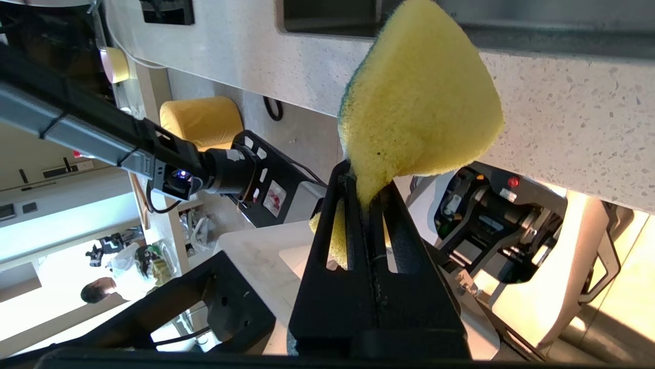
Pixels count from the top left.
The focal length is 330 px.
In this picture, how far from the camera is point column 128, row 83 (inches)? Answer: 46.9
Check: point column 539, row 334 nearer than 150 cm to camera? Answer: yes
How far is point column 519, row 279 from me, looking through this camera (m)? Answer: 0.996
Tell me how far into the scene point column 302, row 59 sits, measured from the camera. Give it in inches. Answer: 18.3
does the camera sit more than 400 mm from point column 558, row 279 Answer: yes
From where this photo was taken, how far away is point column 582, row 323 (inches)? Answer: 42.3
